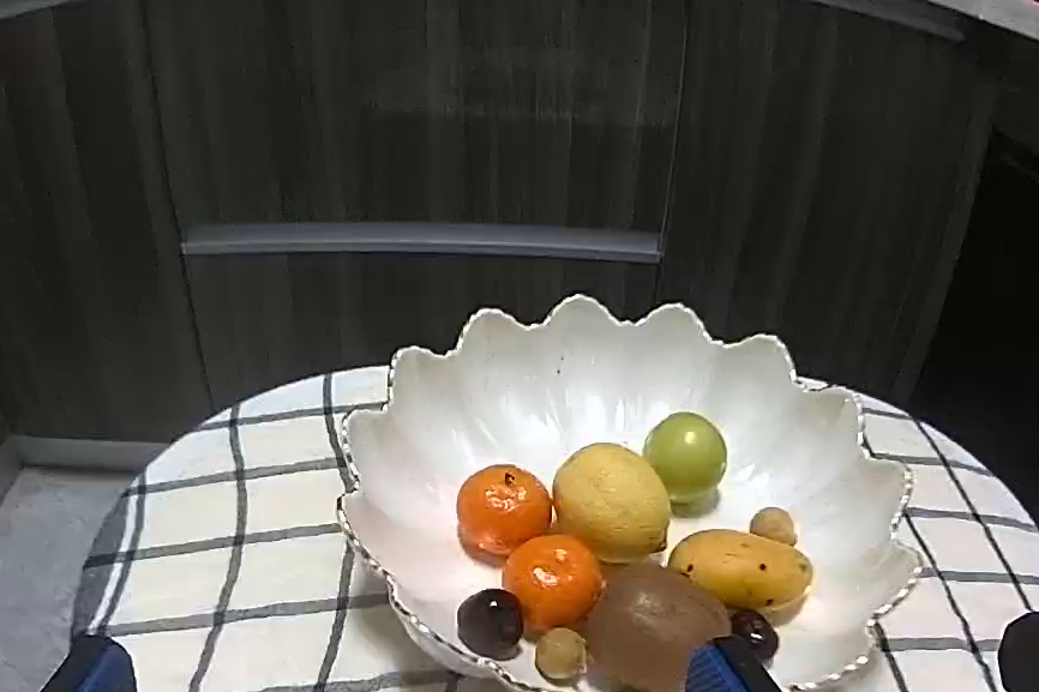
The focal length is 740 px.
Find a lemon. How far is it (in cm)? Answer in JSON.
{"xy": [610, 498], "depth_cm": 33.7}
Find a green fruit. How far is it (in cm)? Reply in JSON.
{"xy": [684, 452], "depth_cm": 37.2}
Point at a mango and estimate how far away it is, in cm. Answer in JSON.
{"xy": [737, 569], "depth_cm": 30.9}
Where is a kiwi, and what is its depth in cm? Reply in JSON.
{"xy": [655, 627], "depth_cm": 28.1}
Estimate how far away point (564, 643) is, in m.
0.303
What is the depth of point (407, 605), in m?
0.286
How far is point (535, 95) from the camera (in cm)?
73.9
